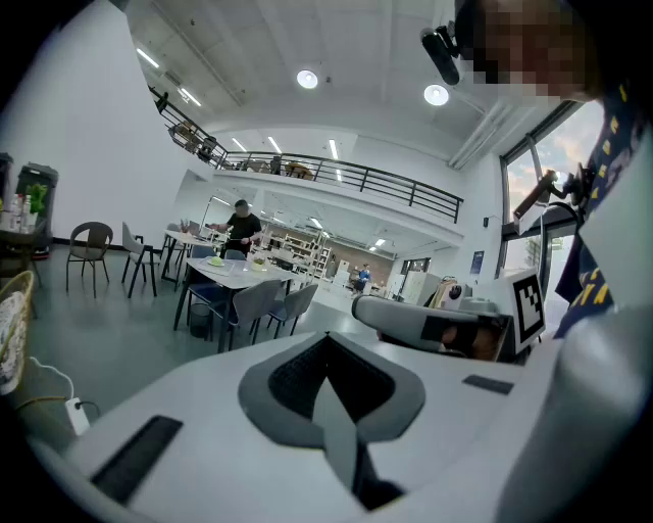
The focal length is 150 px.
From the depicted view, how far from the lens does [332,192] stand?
347.1 cm

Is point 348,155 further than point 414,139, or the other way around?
point 348,155

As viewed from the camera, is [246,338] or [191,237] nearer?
[246,338]

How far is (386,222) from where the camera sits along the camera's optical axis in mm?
3522

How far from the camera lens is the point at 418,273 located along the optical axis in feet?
13.186

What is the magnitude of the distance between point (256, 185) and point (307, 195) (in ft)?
5.506

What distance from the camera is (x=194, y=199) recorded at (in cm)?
500.9

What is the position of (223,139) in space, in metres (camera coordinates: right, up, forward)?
(-5.288, 6.282, 5.981)

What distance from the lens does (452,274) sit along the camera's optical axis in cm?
295.9

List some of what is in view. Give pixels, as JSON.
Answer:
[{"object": "table", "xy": [242, 271]}]

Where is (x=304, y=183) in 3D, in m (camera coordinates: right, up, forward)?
(-0.516, 1.900, 3.600)

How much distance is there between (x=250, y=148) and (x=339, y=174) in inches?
254.34

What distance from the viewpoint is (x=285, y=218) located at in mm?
3861

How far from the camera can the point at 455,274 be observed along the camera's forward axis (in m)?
2.841

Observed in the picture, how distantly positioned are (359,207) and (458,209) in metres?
2.728

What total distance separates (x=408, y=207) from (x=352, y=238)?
3538 millimetres

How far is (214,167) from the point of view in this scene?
444.3cm
